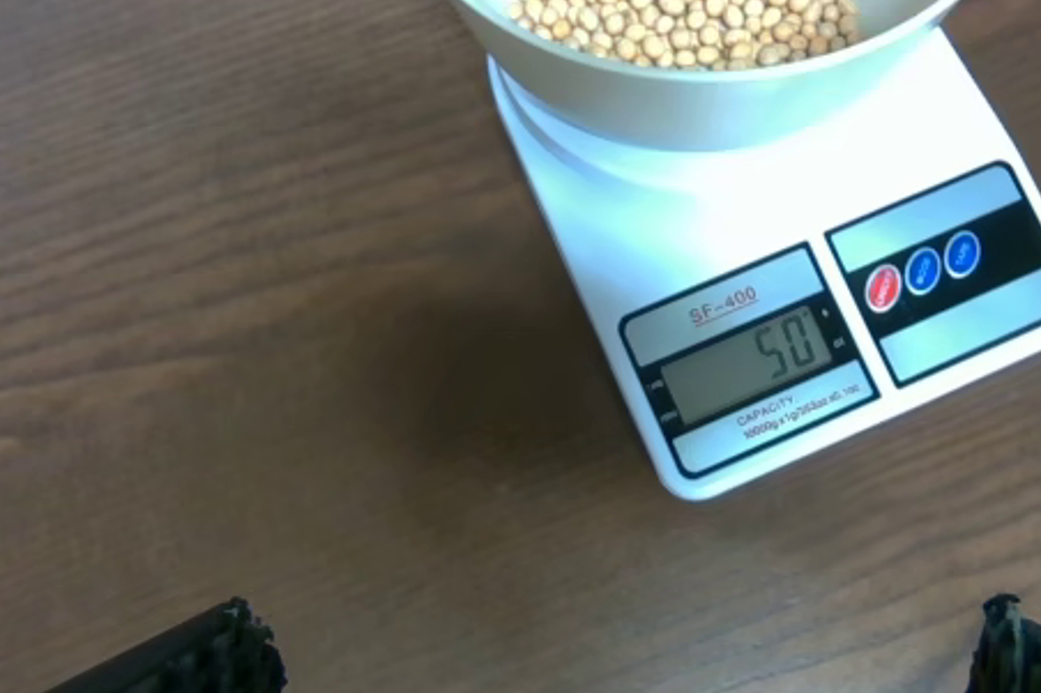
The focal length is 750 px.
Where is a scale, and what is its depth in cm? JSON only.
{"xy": [823, 270], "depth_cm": 23.8}
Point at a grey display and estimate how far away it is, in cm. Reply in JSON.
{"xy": [777, 348], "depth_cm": 23.5}
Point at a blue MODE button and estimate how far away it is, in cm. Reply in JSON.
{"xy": [961, 254], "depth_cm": 24.0}
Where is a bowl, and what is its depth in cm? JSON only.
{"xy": [655, 107], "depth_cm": 17.7}
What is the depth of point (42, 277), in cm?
26.7
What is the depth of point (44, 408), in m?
0.256
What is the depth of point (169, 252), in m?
0.268
